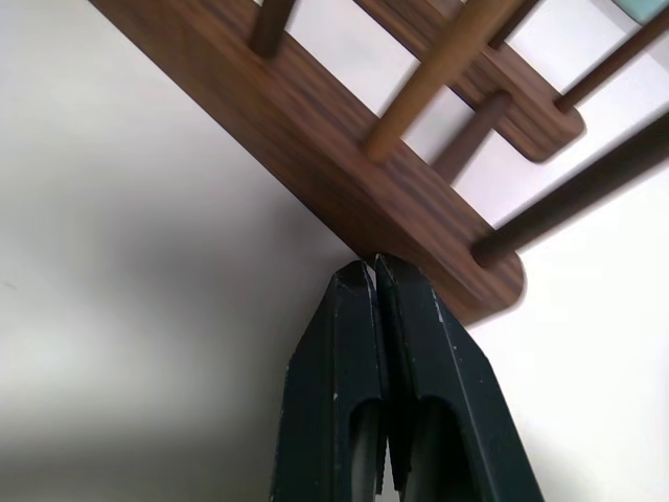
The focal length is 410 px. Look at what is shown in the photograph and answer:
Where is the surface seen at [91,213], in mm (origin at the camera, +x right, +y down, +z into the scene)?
(-51, -8, 88)

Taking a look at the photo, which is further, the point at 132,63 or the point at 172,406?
the point at 132,63

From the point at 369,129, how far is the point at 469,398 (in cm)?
6.8

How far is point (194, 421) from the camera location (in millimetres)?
81

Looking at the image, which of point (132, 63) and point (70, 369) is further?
point (132, 63)

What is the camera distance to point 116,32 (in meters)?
0.114

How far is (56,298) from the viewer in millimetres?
80

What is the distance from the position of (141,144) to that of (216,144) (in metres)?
0.018

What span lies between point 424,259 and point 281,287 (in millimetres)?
34

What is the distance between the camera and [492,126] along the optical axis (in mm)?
163

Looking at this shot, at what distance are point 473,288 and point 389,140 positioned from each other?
3.9cm

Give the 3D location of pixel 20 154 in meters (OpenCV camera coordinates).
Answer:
(-0.067, -0.021, 0.088)

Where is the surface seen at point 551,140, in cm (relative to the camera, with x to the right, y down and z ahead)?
(9.6, -4.7, 17.7)

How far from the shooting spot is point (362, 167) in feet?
0.320

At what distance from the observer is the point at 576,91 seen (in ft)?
0.561

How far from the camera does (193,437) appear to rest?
8.0 centimetres

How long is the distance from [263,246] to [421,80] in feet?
0.167

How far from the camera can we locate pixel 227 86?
10.4cm

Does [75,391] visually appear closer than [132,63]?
Yes

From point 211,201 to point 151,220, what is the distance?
0.048ft

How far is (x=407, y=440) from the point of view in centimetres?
6.1
